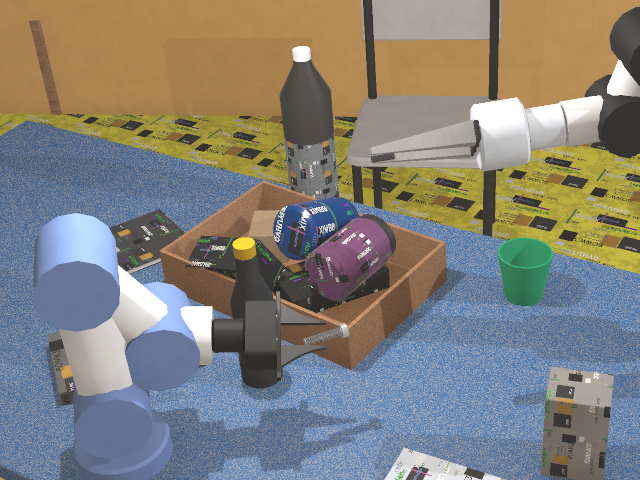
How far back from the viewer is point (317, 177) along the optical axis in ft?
5.845

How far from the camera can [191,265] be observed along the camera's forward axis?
5.296 ft

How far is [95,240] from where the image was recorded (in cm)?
119.1

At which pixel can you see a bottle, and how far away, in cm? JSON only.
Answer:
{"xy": [309, 129], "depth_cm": 172.9}

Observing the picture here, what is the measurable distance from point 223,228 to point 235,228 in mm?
32

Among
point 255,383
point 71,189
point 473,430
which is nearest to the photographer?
point 473,430

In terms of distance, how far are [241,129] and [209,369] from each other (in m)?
2.735

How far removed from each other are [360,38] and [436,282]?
2514 mm

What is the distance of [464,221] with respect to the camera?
136.55 inches

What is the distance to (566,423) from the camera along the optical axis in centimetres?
123.3

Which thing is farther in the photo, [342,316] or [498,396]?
[342,316]

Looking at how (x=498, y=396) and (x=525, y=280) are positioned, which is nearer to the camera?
(x=498, y=396)

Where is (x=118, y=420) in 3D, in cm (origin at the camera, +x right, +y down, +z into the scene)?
(-25.1, 22.5, 127.4)

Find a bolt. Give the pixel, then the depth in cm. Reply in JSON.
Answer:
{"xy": [327, 335], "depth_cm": 133.6}

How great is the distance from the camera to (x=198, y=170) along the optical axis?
2.021 meters

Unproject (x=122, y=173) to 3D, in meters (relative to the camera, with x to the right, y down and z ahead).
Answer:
(-0.393, -0.132, 2.035)

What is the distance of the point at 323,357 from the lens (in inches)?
59.63

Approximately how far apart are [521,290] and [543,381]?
0.572 feet

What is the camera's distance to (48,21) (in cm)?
418.2
